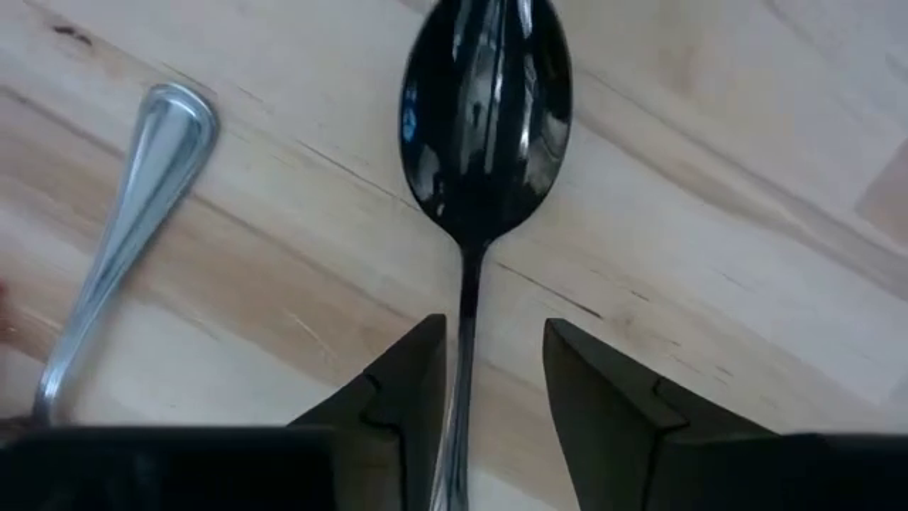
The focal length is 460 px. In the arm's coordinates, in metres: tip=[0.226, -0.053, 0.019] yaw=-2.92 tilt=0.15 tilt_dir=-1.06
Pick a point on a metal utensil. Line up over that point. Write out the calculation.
Metal utensil: at (175, 135)
Spot straight below the gripper: (494, 295)
Error right in the image ~ -0.092 m
Error up in the image ~ 0.047 m
Image right, in the arm's axes = (cos(yaw), sin(yaw)) = (cos(-2.92), sin(-2.92)) = (-0.976, -0.220)
Image up, in the arm's axes = (-sin(yaw), cos(yaw)) = (0.220, -0.976)
Move = error right * image right + error up * image up = -0.092 * (-0.976, -0.220) + 0.047 * (0.220, -0.976) = (0.100, -0.026) m
New position = tip + move = (0.226, -0.053) + (0.100, -0.026) = (0.326, -0.079) m
Distance to move = sqrt(0.100**2 + (-0.026)**2) = 0.103 m
Lined up before moving (within 0.02 m)? 0.103 >= 0.02, so no
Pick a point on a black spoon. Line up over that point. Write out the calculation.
Black spoon: at (487, 80)
Spot straight below the gripper: (494, 295)
Error right in the image ~ -0.003 m
Error up in the image ~ 0.059 m
Image right, in the arm's axes = (cos(yaw), sin(yaw)) = (cos(-2.92), sin(-2.92)) = (-0.976, -0.220)
Image up, in the arm's axes = (-sin(yaw), cos(yaw)) = (0.220, -0.976)
Move = error right * image right + error up * image up = -0.003 * (-0.976, -0.220) + 0.059 * (0.220, -0.976) = (0.016, -0.057) m
New position = tip + move = (0.226, -0.053) + (0.016, -0.057) = (0.242, -0.110) m
Distance to move = sqrt(0.016**2 + (-0.057)**2) = 0.059 m
Lined up before moving (within 0.02 m)? 0.059 >= 0.02, so no
